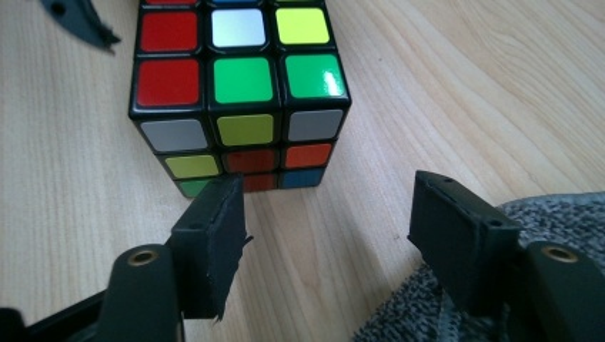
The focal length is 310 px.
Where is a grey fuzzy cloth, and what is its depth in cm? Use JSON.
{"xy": [561, 218], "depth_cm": 9.9}
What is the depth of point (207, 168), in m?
0.091
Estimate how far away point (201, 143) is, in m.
0.080
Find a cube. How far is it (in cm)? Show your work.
Pixel: (240, 96)
Opposite edges: (131, 99), (350, 99)
Size in pixels = 350 − 131 = 219 px
True size ≈ 5.3 cm
Depth = focal length × true size ÷ size in pixels = 310 × 5.3 ÷ 219 = 7.5 cm
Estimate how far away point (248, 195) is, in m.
0.126
